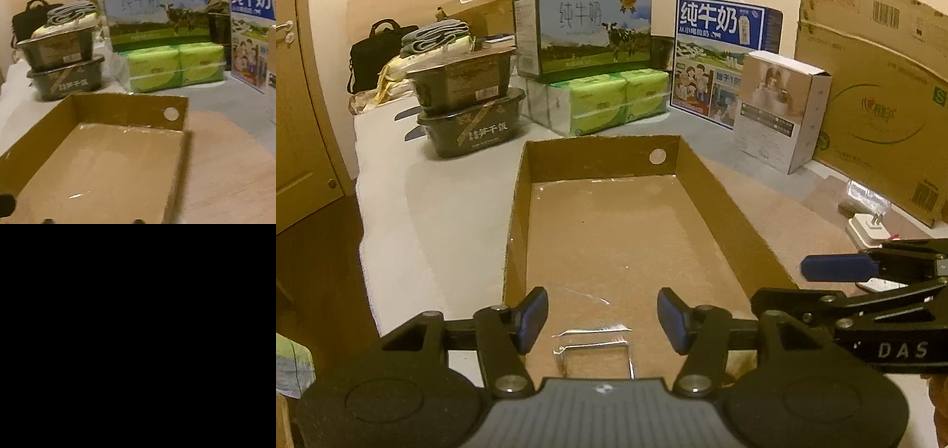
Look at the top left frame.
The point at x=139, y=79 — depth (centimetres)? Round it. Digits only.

56

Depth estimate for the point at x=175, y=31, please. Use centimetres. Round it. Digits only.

61

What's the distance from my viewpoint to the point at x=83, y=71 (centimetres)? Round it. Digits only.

60

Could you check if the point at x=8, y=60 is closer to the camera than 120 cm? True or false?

False.

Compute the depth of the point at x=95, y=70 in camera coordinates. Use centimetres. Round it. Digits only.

62

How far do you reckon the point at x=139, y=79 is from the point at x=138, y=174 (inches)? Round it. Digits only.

11

